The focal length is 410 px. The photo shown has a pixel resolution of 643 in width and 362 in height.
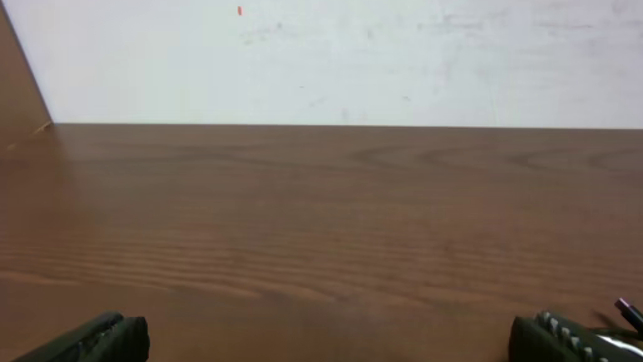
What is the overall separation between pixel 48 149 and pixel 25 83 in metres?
0.12

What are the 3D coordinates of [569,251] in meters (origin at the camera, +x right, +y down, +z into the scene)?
(0.223, 0.063, 0.356)

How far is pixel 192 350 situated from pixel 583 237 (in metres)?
0.35

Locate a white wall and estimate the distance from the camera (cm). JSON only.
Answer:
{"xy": [378, 41], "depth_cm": 55.2}

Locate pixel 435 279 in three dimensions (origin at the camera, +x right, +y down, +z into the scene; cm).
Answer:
(9.5, 8.2, 33.4)

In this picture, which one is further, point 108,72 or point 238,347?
point 108,72

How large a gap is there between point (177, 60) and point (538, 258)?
0.53 metres

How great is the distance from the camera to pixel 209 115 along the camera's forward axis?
0.64 metres

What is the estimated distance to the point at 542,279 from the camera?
1.075 ft

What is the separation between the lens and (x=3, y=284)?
0.36 metres

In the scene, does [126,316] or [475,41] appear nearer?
[126,316]

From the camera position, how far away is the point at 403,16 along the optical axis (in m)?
0.53

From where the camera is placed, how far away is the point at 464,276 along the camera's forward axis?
0.34m

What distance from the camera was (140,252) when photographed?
38.5 cm

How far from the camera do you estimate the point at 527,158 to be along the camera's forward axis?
1.659ft

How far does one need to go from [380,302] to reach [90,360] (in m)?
0.27

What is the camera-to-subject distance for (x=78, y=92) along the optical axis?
64.9 cm

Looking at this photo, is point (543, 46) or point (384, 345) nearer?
point (384, 345)
